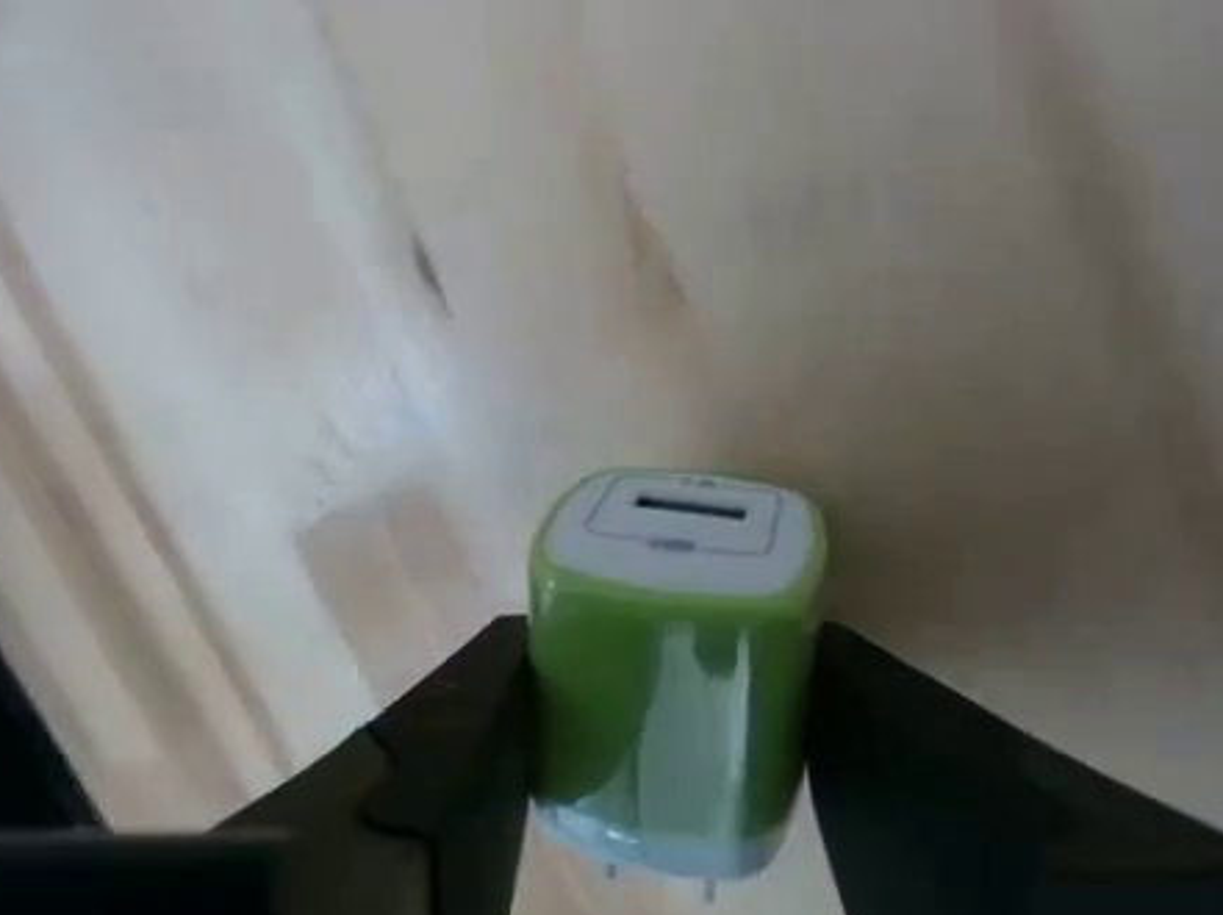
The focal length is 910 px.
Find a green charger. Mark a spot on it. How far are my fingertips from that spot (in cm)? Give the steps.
Where the fingertips would meet: at (667, 660), depth: about 10.9 cm
Green charger: at (675, 553), depth: about 8.9 cm
Forward = object depth - fingertip depth = 8.9 - 10.9 = -2.0 cm
Right of the fingertips: about -0.1 cm
Down from the fingertips: about -1.4 cm
Straight-line distance = sqrt(forward^2 + right^2 + down^2) = sqrt((-2.0)^2 + (-0.1)^2 + (-1.4)^2) = 2.4 cm
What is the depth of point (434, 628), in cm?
15.2
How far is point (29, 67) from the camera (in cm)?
15.2
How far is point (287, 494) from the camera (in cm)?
15.9
